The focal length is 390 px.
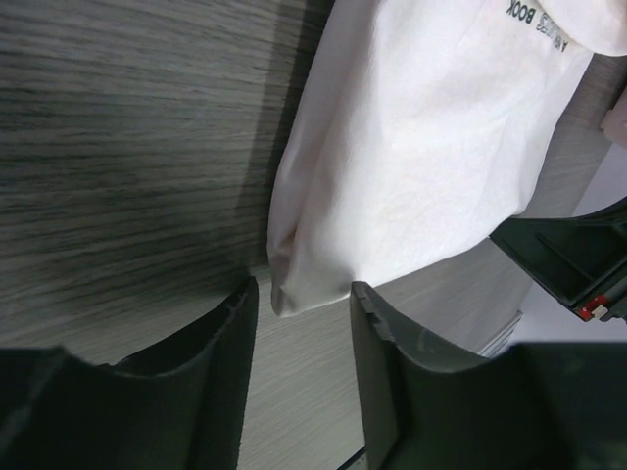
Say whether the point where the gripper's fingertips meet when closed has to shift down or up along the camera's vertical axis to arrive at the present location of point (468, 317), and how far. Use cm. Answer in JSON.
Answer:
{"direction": "down", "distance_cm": 7.5}

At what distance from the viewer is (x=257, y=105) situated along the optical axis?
0.375ft

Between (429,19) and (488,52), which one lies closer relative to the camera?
(429,19)

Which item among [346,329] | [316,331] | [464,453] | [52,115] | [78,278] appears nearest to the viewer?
[464,453]

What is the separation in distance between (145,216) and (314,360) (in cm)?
14.6

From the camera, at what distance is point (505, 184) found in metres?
0.234

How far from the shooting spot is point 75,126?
8.4 cm

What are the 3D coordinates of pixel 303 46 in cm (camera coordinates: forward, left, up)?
(11.6, 0.3, 5.8)

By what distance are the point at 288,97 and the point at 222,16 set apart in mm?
32

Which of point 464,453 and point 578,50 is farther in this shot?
point 578,50

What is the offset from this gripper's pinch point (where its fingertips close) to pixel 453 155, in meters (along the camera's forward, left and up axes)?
(0.022, -0.065, 0.055)

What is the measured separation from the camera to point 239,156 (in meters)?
0.118

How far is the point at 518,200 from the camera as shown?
264 mm

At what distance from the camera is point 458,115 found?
0.513 ft

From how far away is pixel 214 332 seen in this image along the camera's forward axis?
0.089 meters

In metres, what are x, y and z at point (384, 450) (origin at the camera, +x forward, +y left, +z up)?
(0.078, -0.014, -0.043)

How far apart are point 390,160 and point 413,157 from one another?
0.052 feet

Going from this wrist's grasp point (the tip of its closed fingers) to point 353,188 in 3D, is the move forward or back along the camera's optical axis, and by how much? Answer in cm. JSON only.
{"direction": "back", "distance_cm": 2.1}

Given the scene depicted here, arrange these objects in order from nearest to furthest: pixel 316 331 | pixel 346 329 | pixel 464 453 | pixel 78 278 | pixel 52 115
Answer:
pixel 464 453, pixel 52 115, pixel 78 278, pixel 316 331, pixel 346 329

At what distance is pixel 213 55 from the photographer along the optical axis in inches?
3.86

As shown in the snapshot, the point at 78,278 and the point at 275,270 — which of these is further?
the point at 275,270

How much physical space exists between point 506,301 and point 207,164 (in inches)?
21.91

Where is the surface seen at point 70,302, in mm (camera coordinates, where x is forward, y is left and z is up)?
(103, 66, -18)

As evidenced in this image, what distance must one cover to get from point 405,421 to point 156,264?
0.086m

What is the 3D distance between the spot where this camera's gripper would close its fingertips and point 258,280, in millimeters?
19

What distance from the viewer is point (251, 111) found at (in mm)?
114

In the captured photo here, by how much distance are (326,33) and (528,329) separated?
31.72 inches
